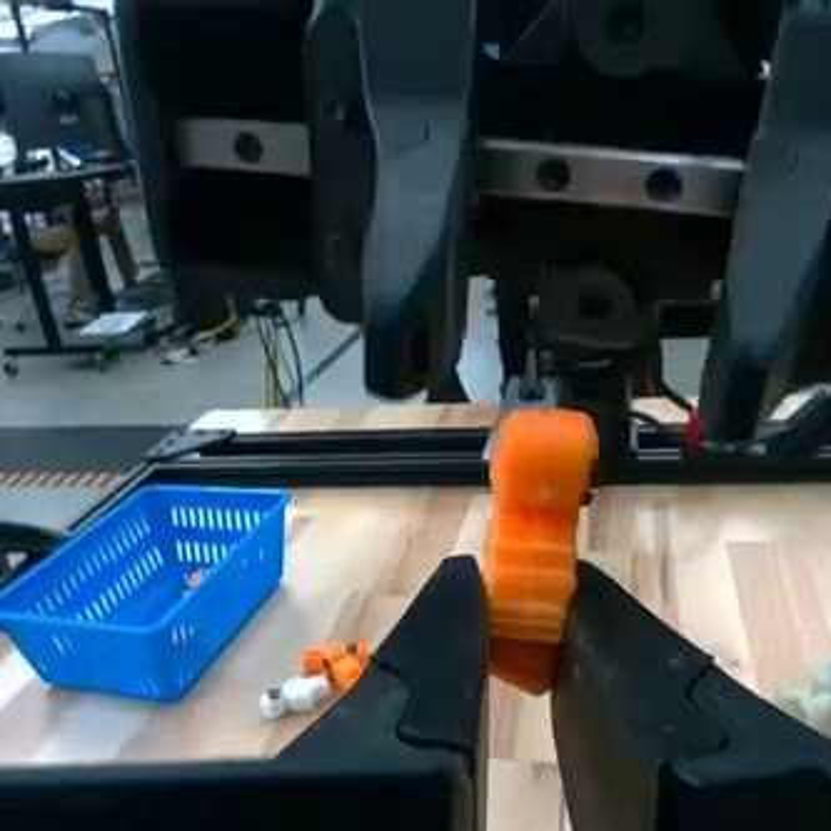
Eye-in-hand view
From the image, the width of the blue basket @ 116,632 is estimated at 6.7 in.
The z-distance from the camera to the blue basket @ 116,632 is 15.7 in.
